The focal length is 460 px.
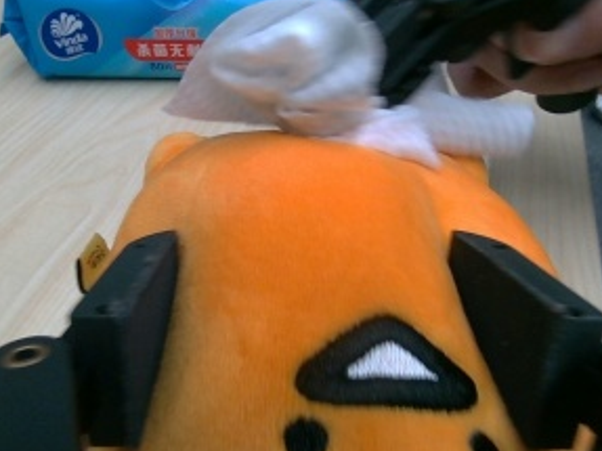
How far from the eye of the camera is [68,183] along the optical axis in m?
0.222

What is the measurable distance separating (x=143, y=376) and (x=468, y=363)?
55 millimetres

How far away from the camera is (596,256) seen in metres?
0.214

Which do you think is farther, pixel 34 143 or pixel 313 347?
pixel 34 143

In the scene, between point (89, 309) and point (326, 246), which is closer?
point (89, 309)

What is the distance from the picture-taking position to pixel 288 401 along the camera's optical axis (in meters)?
0.072

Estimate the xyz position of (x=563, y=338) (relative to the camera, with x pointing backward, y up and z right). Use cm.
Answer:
(-6.8, -1.6, 3.8)

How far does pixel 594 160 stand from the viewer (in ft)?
4.281

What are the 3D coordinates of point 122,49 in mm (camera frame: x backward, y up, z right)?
(-264, 104, -106)

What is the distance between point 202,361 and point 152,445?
0.015 meters

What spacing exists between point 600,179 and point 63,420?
1.463 m

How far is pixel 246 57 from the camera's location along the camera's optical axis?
0.340 feet

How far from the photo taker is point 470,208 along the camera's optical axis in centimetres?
11.1

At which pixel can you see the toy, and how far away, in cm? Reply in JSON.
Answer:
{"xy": [311, 254], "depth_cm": 8.5}

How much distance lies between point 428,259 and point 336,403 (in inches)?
1.42

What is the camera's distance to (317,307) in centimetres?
8.0

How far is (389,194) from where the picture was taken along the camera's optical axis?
0.320 feet
